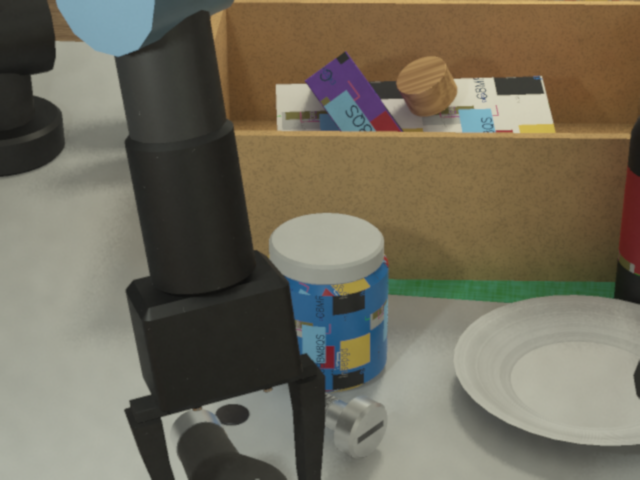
Which has more distance from the camera: the coin at (232, 414) or the cylinder at (427, 86)?
=> cylinder
From where this photo was taken, how far away is the jar at (336, 293) in cm?
=> 93.8
Say whether the spot at pixel (55, 187) is located less than 80 cm from the camera that shot this. Answer yes or no.
=> no
In this picture, how far from the camera is the box at (350, 98) in cm?
=> 111.7
How much farther away does the spot at pixel (212, 17) sit than the spot at pixel (186, 421) in cm?
=> 47.7
Which of the spot at pixel (511, 2) and the spot at pixel (213, 195) is at the front, depth-wise?
=> spot at pixel (213, 195)
What is the depth value of the spot at pixel (617, 276) in cm?
=> 105.9
